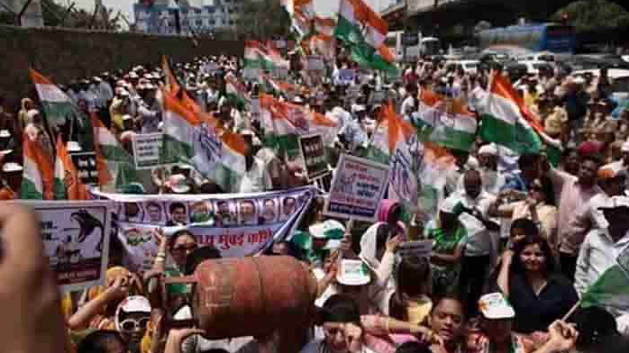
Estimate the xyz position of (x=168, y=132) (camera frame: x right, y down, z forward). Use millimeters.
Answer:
(-1390, -415, 6246)

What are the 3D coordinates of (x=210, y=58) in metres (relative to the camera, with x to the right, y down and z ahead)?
(-5.61, -6.38, 35.48)

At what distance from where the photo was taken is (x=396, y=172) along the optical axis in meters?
5.35

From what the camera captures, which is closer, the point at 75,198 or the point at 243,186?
the point at 75,198

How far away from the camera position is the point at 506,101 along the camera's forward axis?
6.77 metres

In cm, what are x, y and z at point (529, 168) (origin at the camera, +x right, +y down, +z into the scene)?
(181, -6, 553)

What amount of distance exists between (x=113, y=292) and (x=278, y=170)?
3.19 m

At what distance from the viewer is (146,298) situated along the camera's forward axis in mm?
3391

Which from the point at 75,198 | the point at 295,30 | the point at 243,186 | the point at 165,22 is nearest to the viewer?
the point at 75,198

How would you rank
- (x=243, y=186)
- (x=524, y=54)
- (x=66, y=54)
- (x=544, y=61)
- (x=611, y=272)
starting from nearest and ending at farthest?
(x=611, y=272)
(x=243, y=186)
(x=66, y=54)
(x=544, y=61)
(x=524, y=54)

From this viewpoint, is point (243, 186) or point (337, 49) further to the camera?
point (337, 49)

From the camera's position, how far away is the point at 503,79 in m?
6.92

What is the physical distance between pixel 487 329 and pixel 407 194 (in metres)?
2.28

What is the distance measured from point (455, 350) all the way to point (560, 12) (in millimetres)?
77016

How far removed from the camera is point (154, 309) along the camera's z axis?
9.88 ft

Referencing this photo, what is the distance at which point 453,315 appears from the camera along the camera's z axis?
313cm

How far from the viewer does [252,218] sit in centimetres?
505

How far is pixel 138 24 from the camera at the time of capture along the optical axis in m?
44.4

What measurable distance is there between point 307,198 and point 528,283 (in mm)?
2166

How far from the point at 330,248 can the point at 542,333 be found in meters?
1.41

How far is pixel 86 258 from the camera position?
3422mm

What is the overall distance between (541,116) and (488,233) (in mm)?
6227

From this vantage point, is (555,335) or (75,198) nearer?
(555,335)
